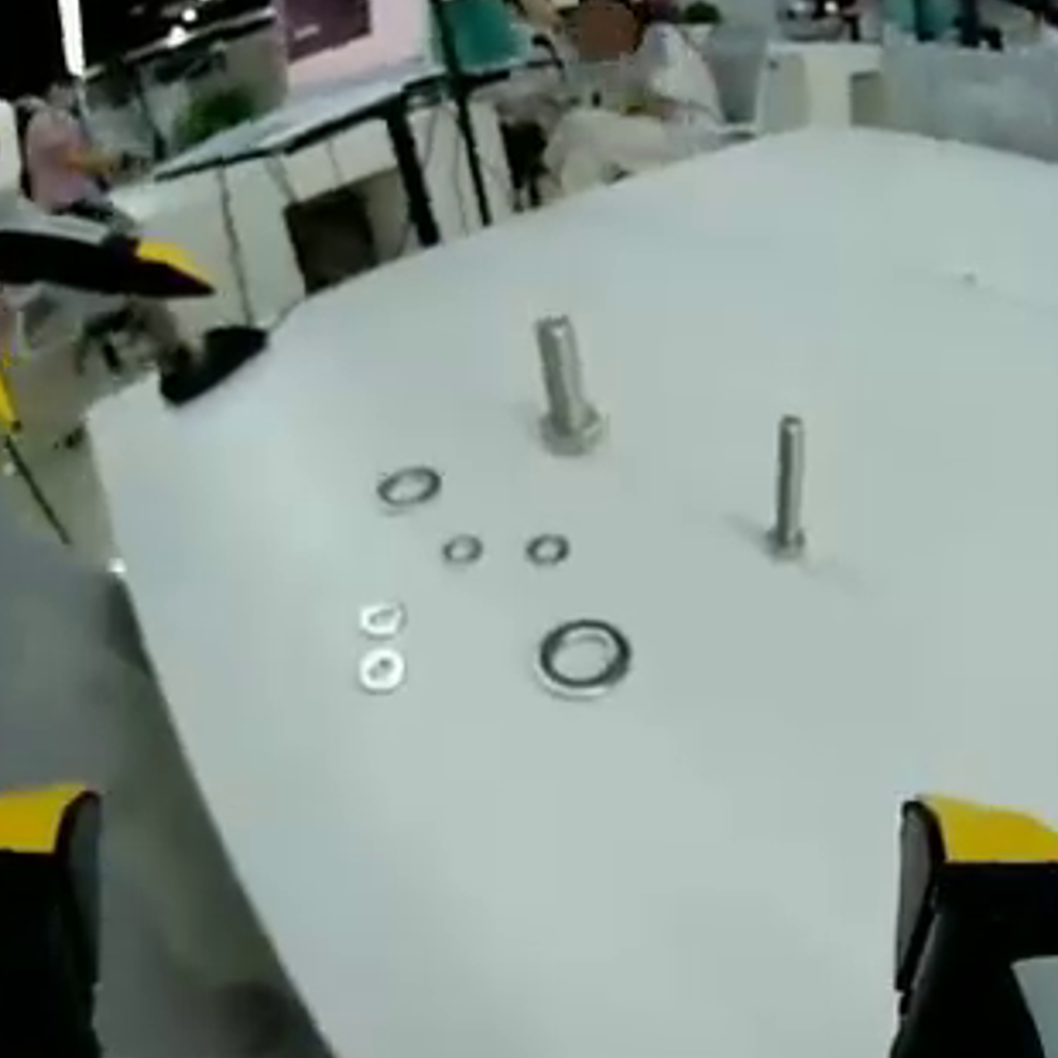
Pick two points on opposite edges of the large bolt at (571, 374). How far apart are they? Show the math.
Actual span ≈ 6.6 cm
Opposite edges: (569, 322), (574, 452)
Apparent span = √((574 − 569)² + (452 − 322)²) = 130 px
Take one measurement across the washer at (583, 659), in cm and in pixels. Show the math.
Actual span ≈ 3.3 cm
Opposite edges: (539, 659), (631, 659)
Apparent span = 631 − 539 = 92 px
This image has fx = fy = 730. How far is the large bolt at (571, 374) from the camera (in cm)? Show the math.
Distance from the camera = focal length × actual span ÷ apparent span = 730 × 6.6 ÷ 130 = 37.1 cm
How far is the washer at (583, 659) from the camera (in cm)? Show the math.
Distance from the camera = focal length × actual span ÷ apparent span = 730 × 3.3 ÷ 92 = 26.2 cm
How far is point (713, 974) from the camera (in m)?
0.151
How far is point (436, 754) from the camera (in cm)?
23.4
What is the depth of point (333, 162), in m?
1.818
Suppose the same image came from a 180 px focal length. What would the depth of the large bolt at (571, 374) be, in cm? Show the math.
Distance from the camera = focal length × actual span ÷ apparent span = 180 × 6.6 ÷ 130 = 9.1 cm
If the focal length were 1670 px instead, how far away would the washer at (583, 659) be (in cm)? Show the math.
Distance from the camera = focal length × actual span ÷ apparent span = 1670 × 3.3 ÷ 92 = 59.9 cm
